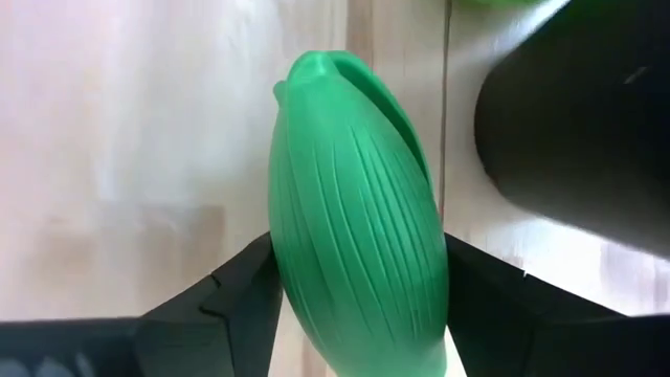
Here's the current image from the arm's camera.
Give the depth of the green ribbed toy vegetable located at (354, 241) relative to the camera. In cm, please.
about 7.2 cm
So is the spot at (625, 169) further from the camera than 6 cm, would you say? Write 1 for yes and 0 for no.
1
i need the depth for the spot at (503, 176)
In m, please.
about 0.136 m
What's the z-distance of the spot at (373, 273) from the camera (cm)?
about 7.3 cm
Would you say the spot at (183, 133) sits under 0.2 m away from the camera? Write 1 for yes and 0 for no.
1
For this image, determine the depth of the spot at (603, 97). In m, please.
about 0.080 m
